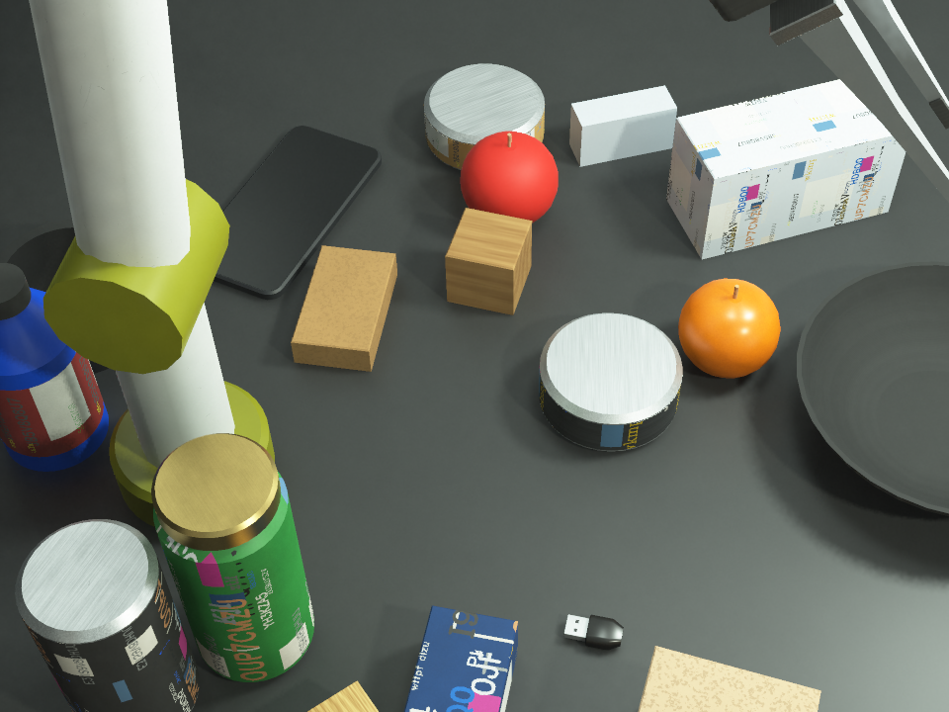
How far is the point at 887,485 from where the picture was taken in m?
0.802

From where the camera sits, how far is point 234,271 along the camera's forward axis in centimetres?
92.9

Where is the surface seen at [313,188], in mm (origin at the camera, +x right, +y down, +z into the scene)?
(-111, -116, 977)

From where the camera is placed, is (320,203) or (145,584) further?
(320,203)

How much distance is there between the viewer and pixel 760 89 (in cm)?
104.7

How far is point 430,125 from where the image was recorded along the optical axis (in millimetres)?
984

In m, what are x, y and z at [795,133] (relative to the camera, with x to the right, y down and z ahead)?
(0.205, -0.142, 0.905)

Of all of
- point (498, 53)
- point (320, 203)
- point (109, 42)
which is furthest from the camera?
point (498, 53)

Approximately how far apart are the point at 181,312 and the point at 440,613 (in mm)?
206

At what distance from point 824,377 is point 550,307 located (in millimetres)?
180

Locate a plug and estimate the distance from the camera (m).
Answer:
(594,631), 0.757 m

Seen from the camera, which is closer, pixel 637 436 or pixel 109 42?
pixel 109 42

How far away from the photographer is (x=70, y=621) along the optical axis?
639mm

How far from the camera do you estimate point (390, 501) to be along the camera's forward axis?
0.823m

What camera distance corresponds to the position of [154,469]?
79.7 cm

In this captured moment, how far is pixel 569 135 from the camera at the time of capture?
3.302 feet

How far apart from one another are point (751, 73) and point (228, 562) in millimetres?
600

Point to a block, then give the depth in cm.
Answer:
(622, 126), 97.8 cm

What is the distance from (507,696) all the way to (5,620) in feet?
0.916
